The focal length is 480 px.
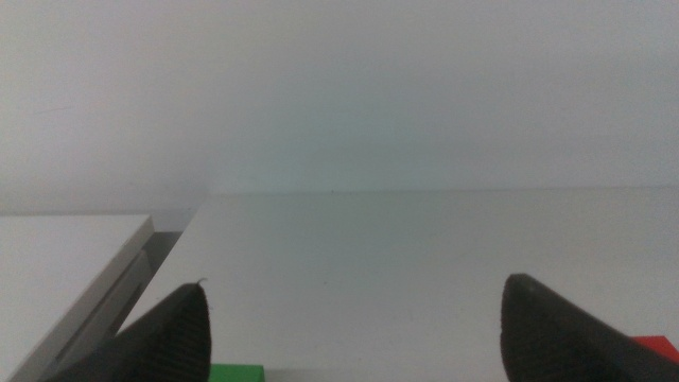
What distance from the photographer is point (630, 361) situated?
77 mm

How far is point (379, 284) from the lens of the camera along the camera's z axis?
18.41 inches

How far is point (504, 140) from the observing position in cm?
63.2

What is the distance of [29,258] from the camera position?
541mm

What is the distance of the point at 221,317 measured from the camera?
17.06 inches

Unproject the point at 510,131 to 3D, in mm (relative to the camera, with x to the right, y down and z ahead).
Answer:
(216, -81, 627)

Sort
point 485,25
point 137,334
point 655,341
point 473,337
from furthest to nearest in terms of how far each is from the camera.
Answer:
point 485,25
point 473,337
point 655,341
point 137,334

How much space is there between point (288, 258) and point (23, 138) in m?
0.422

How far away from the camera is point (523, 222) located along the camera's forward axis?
1.857 ft

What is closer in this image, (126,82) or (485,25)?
(485,25)

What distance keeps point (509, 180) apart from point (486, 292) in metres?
0.254

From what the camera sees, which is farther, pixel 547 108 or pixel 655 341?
pixel 547 108

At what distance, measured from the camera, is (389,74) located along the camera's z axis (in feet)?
1.968

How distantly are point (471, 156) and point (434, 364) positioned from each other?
0.345m

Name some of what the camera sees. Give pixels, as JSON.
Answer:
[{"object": "red cube", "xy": [657, 345]}, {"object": "green cube", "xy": [236, 374]}]

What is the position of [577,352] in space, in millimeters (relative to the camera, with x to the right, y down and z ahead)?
(41, 28, 86)

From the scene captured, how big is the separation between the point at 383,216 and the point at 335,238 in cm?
7.4

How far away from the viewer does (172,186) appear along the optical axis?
0.679 meters
